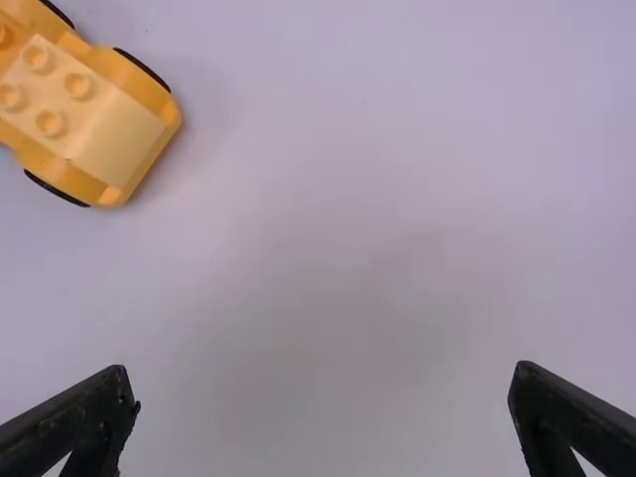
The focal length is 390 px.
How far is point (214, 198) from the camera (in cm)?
17.5
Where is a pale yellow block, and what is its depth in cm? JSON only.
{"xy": [63, 104], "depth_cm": 13.4}
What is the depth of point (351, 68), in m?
0.182
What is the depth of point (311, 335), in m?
0.179
